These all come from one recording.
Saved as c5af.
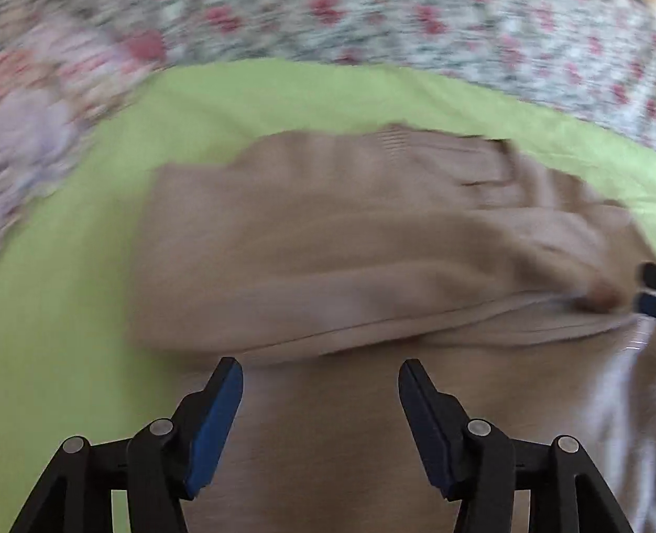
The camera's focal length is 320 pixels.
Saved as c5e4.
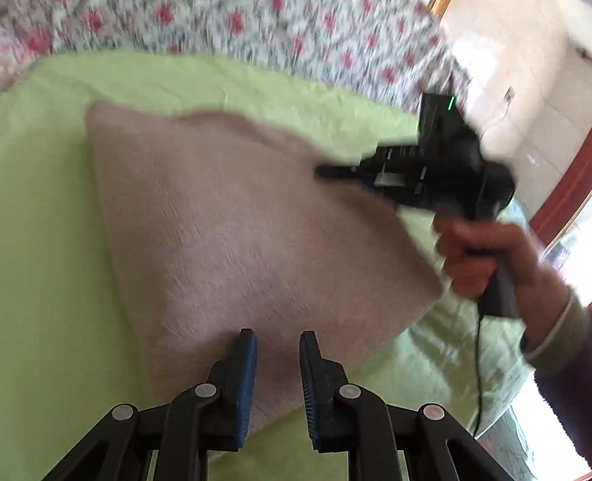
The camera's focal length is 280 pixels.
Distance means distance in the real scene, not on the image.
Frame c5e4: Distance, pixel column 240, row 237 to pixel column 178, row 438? It comes to 11.0 centimetres.
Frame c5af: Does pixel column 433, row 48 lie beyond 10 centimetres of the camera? Yes.
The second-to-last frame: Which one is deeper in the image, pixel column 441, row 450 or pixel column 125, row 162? That's pixel column 125, row 162.
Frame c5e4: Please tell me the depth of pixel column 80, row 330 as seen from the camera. Maybe 12.3 centimetres.
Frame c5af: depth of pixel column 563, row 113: Estimated at 39.2 centimetres.
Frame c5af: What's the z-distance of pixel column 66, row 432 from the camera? 11.4 centimetres.
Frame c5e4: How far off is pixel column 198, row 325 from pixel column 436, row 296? Estimated: 19.3 centimetres.
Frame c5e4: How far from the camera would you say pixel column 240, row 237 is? Its depth is about 14.9 centimetres.
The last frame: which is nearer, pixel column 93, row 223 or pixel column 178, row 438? Pretty sure it's pixel column 178, row 438.
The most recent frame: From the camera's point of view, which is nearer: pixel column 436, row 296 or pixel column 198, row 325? Pixel column 198, row 325 sits closer.
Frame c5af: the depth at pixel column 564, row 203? Its depth is about 28.1 centimetres.
